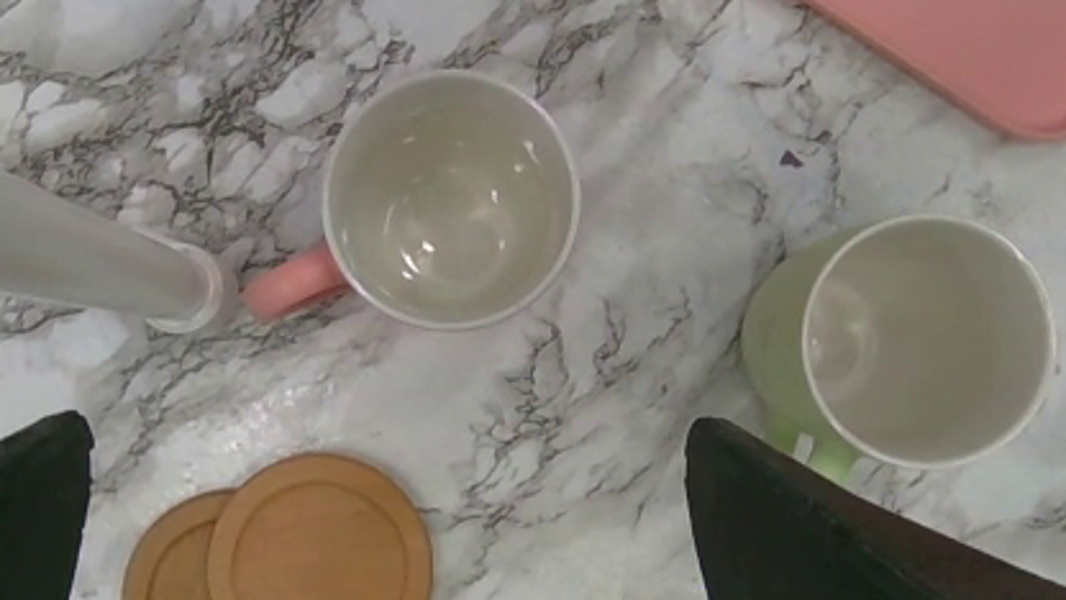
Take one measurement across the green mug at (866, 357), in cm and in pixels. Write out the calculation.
Actual size ≈ 9.7 cm
Edges: (757, 389), (1050, 305)
Apparent size = sqrt((1050 - 757)^2 + (389 - 305)^2) = 305 px
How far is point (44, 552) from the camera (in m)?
0.13
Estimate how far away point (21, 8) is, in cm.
42.2
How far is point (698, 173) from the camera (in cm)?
41.8
